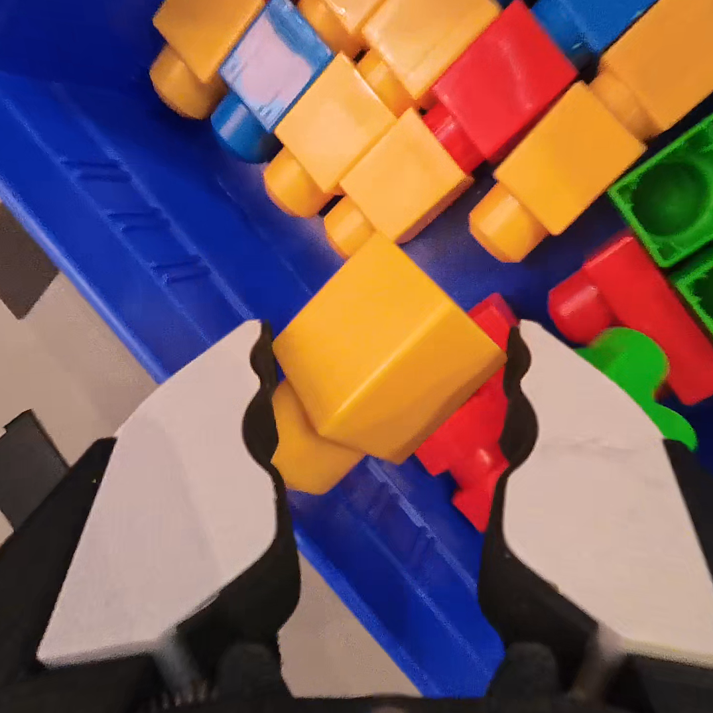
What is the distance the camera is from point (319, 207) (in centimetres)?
22.4

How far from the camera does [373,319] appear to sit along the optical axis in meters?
0.117

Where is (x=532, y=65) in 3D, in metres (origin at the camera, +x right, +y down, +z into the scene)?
(0.059, -0.095, 0.173)

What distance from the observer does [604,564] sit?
0.218 feet

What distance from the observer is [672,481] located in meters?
0.078

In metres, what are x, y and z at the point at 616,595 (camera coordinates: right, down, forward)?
(0.032, 0.030, 0.063)

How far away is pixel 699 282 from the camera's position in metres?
0.185

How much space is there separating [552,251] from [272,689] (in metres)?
0.199

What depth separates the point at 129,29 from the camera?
0.215 meters

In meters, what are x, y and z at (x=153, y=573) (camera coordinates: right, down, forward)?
(-0.025, 0.028, 0.069)

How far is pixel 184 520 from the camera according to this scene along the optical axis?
0.250 feet

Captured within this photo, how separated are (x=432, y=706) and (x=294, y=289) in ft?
0.691

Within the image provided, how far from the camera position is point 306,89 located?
0.203 meters

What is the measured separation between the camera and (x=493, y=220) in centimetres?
19.0
